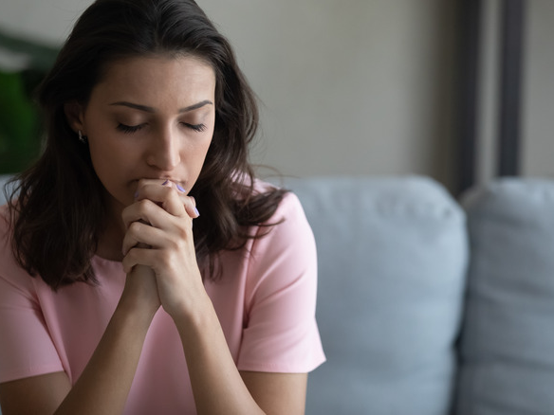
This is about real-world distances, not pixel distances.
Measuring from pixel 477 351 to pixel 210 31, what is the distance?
902mm

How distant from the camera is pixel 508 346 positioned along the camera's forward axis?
4.72 feet

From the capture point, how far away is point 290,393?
3.47 ft

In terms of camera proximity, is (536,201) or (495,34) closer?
(536,201)

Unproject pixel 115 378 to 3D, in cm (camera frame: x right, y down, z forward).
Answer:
(-22, 24, 96)

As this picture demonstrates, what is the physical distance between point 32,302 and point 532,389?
3.22ft

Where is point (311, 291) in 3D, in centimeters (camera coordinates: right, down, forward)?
(6, 13, 112)

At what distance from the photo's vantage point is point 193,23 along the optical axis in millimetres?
952

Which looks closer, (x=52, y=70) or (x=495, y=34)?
(x=52, y=70)

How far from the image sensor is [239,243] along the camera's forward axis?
43.9 inches

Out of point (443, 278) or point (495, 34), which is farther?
point (495, 34)

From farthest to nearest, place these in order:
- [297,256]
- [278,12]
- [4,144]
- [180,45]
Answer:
1. [278,12]
2. [4,144]
3. [297,256]
4. [180,45]

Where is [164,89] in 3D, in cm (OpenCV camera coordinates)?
(-15, -15, 91)

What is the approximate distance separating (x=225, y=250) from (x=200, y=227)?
54 millimetres

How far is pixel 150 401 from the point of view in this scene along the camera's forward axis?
3.68 ft

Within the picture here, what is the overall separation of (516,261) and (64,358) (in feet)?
3.02

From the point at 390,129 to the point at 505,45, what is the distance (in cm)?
56

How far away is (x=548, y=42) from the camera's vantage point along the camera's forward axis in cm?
247

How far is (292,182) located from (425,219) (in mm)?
293

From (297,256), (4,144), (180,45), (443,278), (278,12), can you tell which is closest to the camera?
(180,45)

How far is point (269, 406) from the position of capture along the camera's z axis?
1037 millimetres

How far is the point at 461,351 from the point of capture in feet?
4.98

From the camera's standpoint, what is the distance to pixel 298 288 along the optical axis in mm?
1091
